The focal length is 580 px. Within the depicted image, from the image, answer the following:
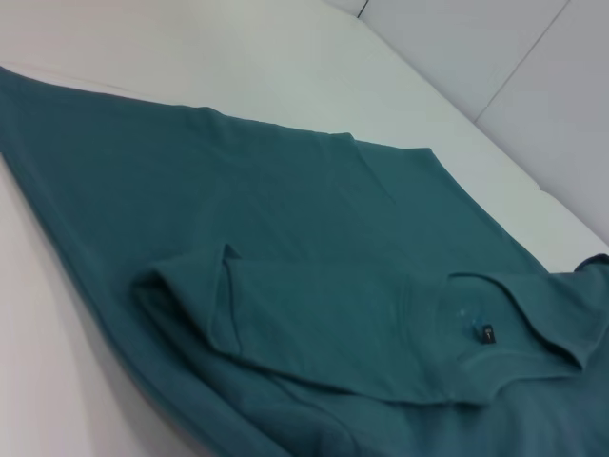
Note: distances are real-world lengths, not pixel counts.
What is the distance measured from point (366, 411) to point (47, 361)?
0.158 m

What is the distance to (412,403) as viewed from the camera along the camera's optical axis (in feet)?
1.089

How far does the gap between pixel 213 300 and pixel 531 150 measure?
2.753ft

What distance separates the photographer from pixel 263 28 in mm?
824

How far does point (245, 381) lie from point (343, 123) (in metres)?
0.457

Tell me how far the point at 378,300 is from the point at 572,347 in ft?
0.598

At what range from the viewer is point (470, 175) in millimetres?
788

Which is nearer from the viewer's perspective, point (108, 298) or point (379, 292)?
point (108, 298)

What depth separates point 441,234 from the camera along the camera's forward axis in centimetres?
55.7

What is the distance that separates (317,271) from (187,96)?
0.222m

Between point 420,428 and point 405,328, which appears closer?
point 420,428

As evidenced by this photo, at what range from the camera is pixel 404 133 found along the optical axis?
78.4 cm

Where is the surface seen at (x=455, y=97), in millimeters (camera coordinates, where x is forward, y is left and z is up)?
(1110, -299, 257)

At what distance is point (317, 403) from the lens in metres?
0.290

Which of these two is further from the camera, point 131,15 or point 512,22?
point 512,22

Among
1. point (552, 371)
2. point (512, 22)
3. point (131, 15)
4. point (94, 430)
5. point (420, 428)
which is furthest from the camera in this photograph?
point (512, 22)

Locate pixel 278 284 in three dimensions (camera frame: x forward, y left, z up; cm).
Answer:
(35.1, 1.2, -3.2)

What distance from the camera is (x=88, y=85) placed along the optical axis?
0.435m

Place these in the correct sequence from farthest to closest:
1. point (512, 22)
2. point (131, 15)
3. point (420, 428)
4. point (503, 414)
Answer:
point (512, 22) > point (131, 15) > point (503, 414) > point (420, 428)

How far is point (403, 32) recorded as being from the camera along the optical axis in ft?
3.952

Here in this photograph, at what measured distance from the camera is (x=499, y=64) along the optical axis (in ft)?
3.437

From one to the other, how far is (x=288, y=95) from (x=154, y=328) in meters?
0.433

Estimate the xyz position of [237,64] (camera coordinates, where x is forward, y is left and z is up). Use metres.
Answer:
(0.648, 0.068, 0.187)
